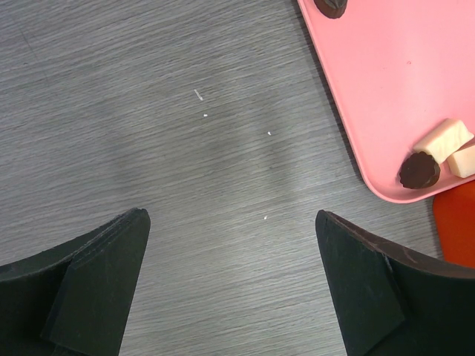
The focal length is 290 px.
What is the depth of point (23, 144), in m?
0.26
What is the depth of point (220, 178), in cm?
25.2
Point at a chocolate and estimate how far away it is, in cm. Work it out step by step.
Pixel: (419, 172)
Endpoints: (419, 152), (419, 188)
Apparent size = 188 − 152 = 36 px
True size ≈ 2.9 cm
Depth = focal length × true size / apparent size = 290 × 2.9 / 36 = 23.4 cm
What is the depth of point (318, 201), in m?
0.25
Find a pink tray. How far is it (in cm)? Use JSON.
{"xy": [396, 57], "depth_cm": 22.8}
